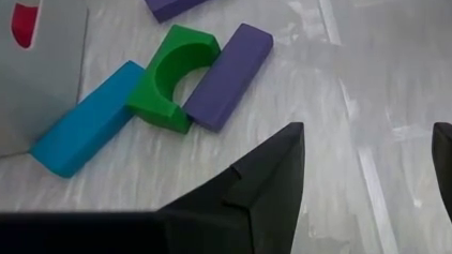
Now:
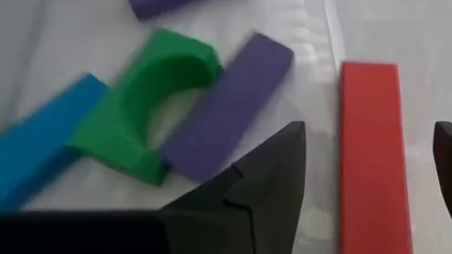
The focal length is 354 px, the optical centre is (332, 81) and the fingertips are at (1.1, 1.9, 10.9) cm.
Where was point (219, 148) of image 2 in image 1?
[224, 105]
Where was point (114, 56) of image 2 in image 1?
[144, 47]
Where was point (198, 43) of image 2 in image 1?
[204, 34]
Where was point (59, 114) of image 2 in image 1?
[114, 88]
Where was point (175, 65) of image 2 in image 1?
[189, 50]
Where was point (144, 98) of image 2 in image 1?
[169, 75]
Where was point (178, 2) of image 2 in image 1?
[186, 6]
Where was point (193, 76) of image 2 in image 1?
[202, 57]
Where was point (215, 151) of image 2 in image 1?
[222, 108]
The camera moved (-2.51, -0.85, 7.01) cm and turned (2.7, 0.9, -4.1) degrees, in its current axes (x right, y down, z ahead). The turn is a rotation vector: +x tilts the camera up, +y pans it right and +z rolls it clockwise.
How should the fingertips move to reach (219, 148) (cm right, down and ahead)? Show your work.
In image 1: (224, 105)
Lens distortion: small
Without the rotation = (224, 105) rotated by (-2.7, -0.9, 4.1) degrees = (215, 114)
Parallax in y = 114 - 148 = -34 px
Pixels from centre = 114 - 81 = 33 px
Depth = (focal length * move down - pixels from centre * move ahead) / parallax = (354 * (-0.85) - 33 * 7.01) / (-34) = (-300.9 - 231.33) / (-34) = -532.23 / (-34) = 15.7 cm
Right of the camera = (x - centre x) * depth / focal length = (219 - 332) * 15.7 / 354 = -5.0 cm
Down from the camera = (y - centre y) * depth / focal length = (148 - 81) * 15.7 / 354 = 3.0 cm
From the fingertips = (right, down, depth) - fingertips = (-5.0, 3.0, 15.7) - (1.1, 1.9, 10.9) = (-6.1, 1.1, 4.8) cm
Between the fingers? no
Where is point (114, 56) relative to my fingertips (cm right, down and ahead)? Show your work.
In image 1: (144, 47)
Lens distortion: small
Without the rotation = (144, 47) rotated by (-2.7, -0.9, 4.1) degrees = (140, 50)
Parallax in x = 140 - 114 = 26 px
Pixels from centre = 140 - 332 = -192 px
Depth = (focal length * move right - pixels from centre * move ahead) / parallax = (354 * (-2.51) - (-192) * 7.01) / 26 = (-888.54 - (-1345.92)) / 26 = 457.38 / 26 = 17.6 cm
Right of the camera ≈ -11.0 cm
Down from the camera ≈ -1.3 cm
From the fingertips = (right, down, depth) - fingertips = (-11.0, -1.3, 17.6) - (1.1, 1.9, 10.9) = (-12.1, -3.2, 6.7) cm
Between the fingers? no
